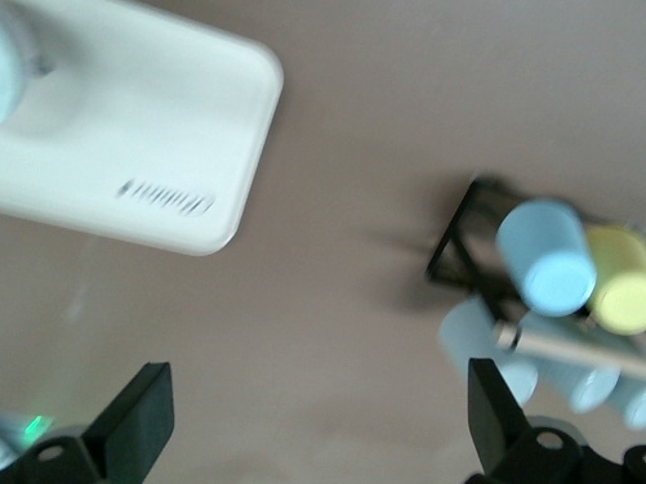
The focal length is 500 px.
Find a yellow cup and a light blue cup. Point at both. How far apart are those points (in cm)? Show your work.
Yellow cup: at (627, 303), depth ≈ 41.9 cm
Light blue cup: at (540, 238), depth ≈ 40.7 cm
Offset across the image ≈ 9.7 cm
Depth offset = 41.9 - 40.7 = 1.2 cm
Distance = sqrt(offset across the image^2 + depth offset^2) = sqrt(9.7^2 + 1.2^2) = 9.8 cm
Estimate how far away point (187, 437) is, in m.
0.64
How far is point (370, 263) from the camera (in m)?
0.56
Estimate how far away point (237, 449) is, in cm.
66.5
